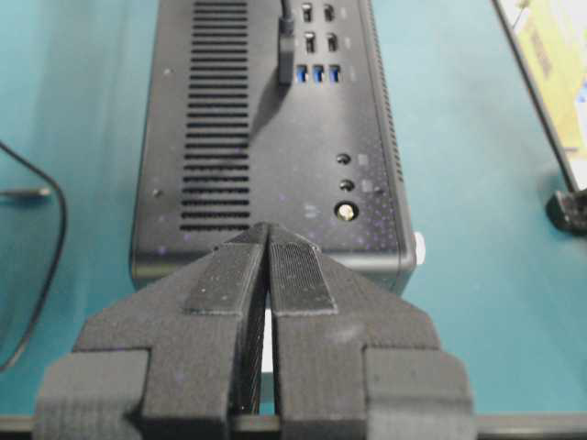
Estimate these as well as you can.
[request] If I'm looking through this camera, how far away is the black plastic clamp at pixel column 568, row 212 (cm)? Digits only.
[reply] 49.2
